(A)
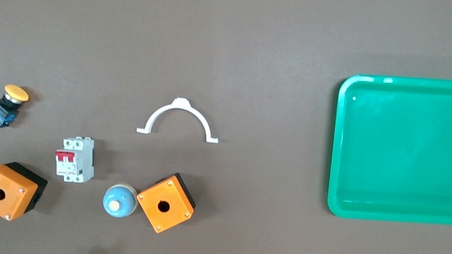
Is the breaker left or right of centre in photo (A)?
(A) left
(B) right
A
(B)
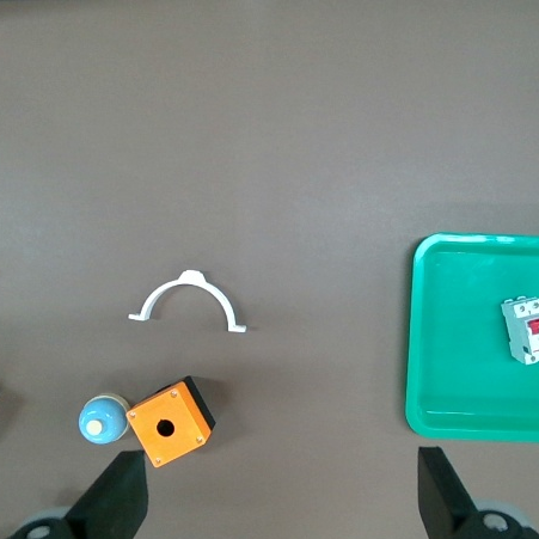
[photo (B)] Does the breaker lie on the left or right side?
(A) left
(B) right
B
